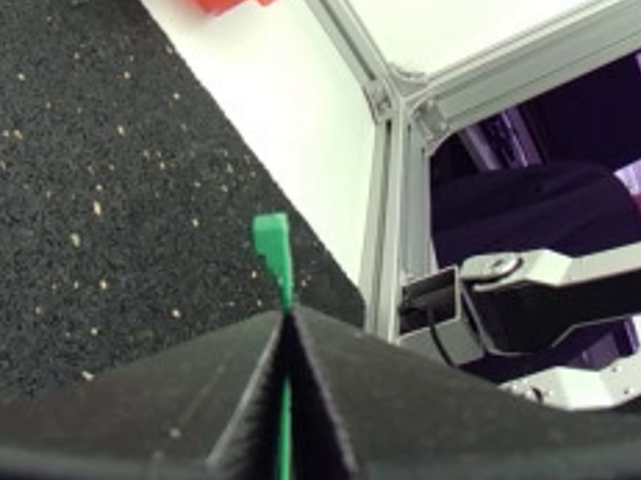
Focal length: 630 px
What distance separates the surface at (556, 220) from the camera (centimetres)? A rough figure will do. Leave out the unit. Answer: 108
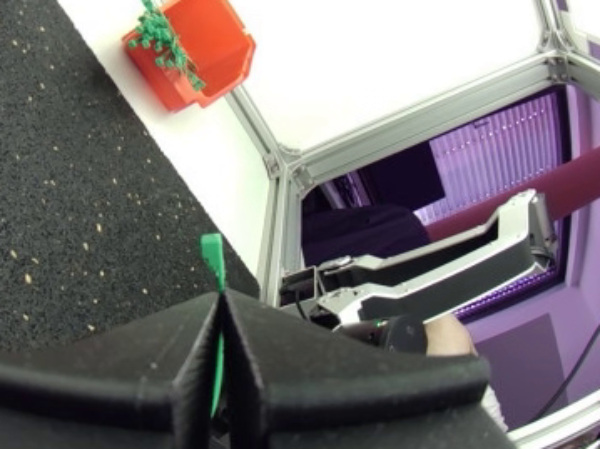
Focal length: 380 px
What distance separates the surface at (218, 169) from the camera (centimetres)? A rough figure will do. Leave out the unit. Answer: 58
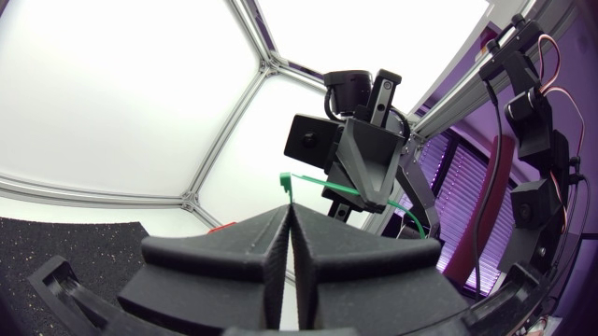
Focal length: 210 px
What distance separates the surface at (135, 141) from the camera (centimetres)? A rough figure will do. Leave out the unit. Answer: 52
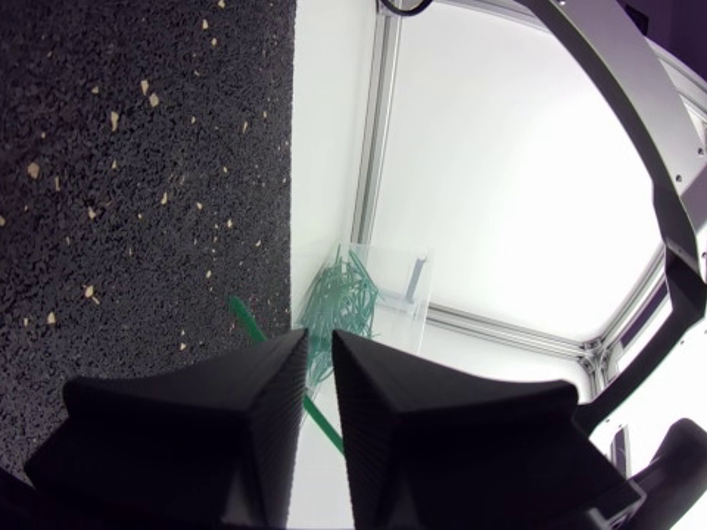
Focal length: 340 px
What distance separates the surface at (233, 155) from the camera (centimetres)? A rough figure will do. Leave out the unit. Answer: 19
